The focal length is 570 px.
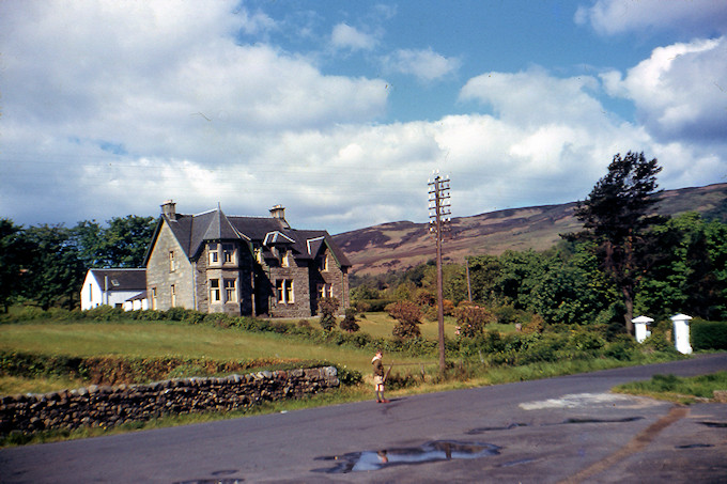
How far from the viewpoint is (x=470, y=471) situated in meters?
8.98

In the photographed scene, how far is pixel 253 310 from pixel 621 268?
36.2 m

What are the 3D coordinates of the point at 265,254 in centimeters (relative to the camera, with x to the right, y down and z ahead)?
(-959, 126, 5559)

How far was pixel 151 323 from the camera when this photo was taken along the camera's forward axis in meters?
45.8

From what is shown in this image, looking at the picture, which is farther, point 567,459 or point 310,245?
point 310,245

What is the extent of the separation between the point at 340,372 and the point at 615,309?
49923mm

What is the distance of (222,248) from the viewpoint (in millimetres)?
51031

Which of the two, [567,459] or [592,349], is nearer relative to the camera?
[567,459]

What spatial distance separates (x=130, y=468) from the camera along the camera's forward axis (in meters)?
10.7

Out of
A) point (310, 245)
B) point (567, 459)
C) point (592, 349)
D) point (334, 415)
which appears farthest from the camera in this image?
point (310, 245)

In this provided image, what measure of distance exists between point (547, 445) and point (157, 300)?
5205 centimetres

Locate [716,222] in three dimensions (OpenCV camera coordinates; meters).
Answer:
(37.61, -2.05, 60.34)

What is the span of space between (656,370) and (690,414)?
1657 cm

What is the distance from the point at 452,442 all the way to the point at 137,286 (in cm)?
6671

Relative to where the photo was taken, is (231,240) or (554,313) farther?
(554,313)

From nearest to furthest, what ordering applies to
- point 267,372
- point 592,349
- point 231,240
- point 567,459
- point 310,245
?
point 567,459 < point 267,372 < point 592,349 < point 231,240 < point 310,245

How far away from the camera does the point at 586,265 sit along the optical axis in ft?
221

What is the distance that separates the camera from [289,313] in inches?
2215

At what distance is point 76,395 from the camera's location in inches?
656

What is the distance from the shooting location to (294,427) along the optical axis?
1494 cm

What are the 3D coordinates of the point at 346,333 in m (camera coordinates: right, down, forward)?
(-1.32, 7.30, 45.00)

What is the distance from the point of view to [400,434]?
12984 mm

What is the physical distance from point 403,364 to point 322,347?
891cm
